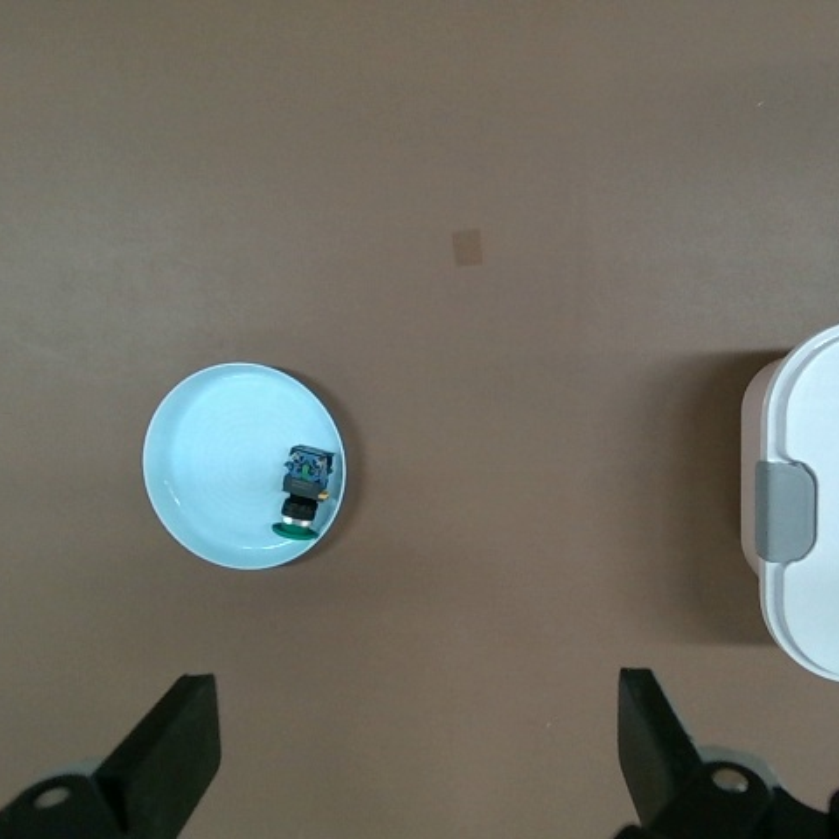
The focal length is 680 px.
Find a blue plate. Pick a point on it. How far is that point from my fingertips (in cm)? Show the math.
Where the fingertips would meet: at (422, 683), depth: about 16.4 cm
Blue plate: at (221, 436), depth: about 61.5 cm
Ahead = object depth - fingertip depth = 61.5 - 16.4 = 45.1 cm
Right of the fingertips: about -21.2 cm
Down from the fingertips: about -5.4 cm
Straight-line distance = sqrt(ahead^2 + right^2 + down^2) = sqrt(45.1^2 + (-21.2)^2 + (-5.4)^2) = 50.1 cm
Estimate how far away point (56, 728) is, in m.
0.660
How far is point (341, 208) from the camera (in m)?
0.587
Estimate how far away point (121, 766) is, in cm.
11.5
